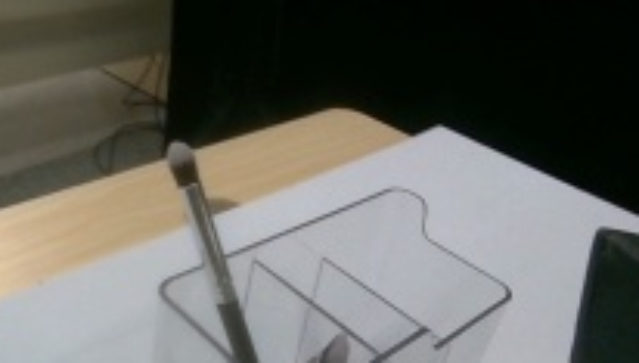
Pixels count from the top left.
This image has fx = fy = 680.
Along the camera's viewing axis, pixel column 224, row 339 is twenty-two centimetres out.
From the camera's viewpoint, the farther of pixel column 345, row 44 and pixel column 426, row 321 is pixel column 345, row 44.
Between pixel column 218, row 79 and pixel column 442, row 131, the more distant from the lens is pixel column 218, row 79.
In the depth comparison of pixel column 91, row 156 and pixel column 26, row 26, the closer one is pixel column 26, row 26.
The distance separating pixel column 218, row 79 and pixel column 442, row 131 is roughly ninety-three centimetres.
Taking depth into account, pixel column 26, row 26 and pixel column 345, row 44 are seventy-one centimetres apart.
